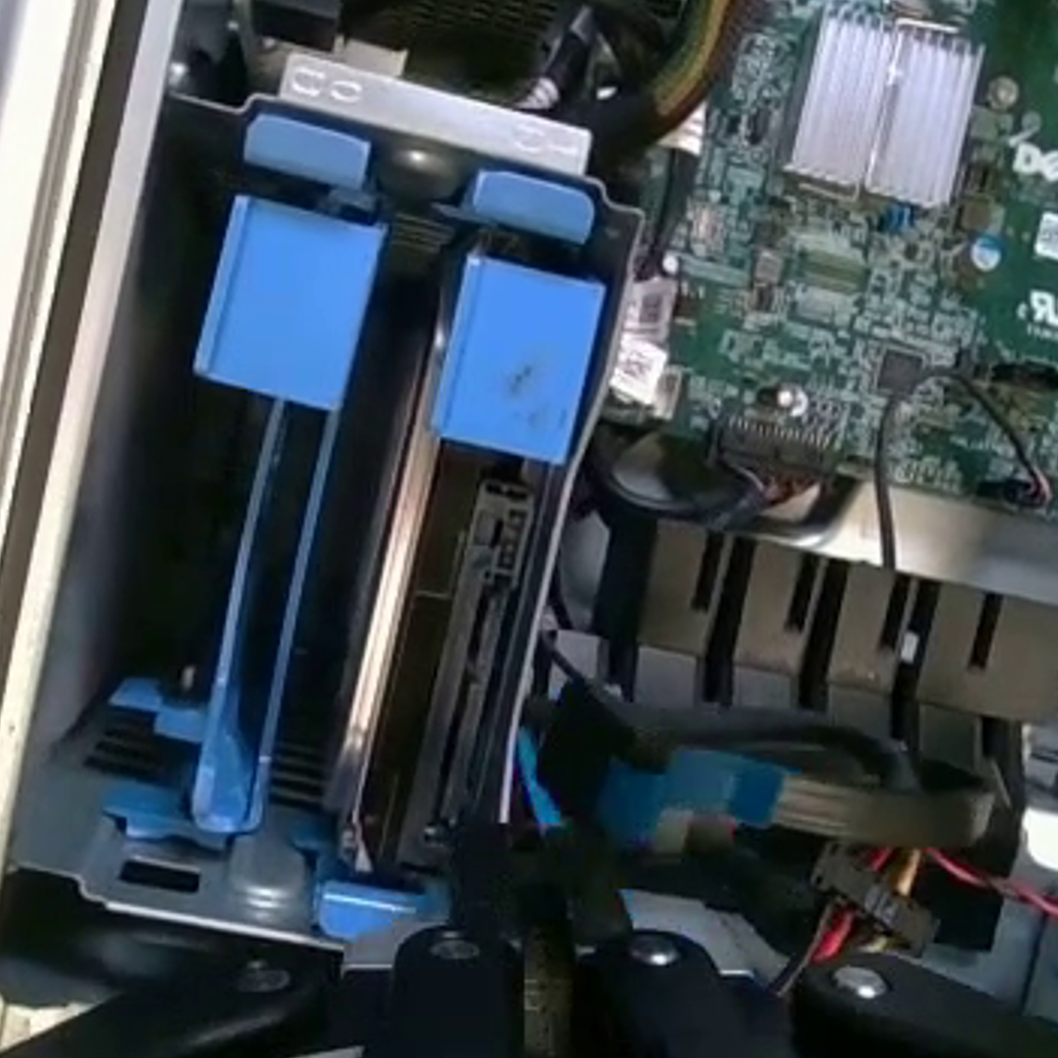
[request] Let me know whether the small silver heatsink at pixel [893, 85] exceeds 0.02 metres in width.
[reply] Yes.
